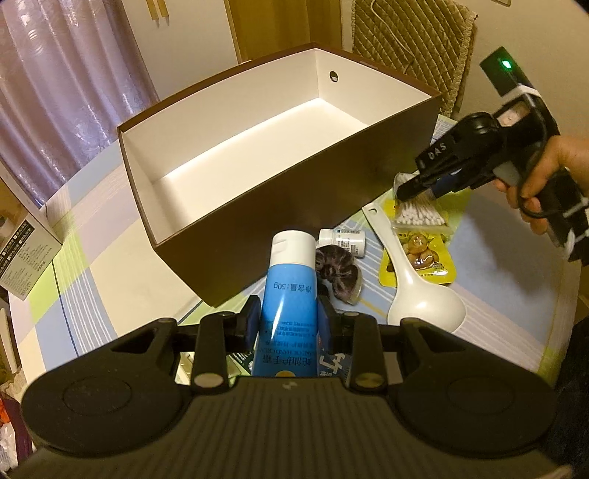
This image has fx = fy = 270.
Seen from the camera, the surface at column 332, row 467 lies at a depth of 0.035 m.
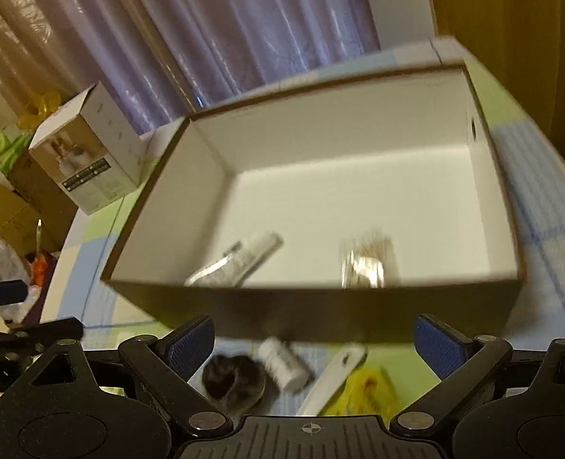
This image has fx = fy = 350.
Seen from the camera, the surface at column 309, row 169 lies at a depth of 0.458 m.
